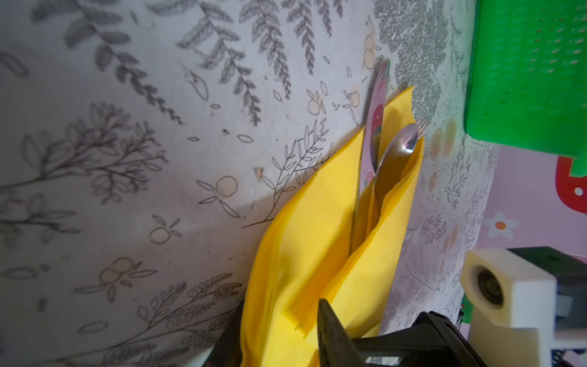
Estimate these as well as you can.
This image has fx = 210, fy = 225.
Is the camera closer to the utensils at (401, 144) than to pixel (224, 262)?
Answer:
No
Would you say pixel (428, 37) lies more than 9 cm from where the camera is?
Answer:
Yes
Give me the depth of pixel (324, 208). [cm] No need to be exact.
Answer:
11 cm from the camera.
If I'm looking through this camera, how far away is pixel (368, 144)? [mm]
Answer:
Somewhere near 128 mm.
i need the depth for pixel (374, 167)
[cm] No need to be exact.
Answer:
I'd estimate 13 cm.
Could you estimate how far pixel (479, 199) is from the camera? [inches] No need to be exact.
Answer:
I'd estimate 16 in.
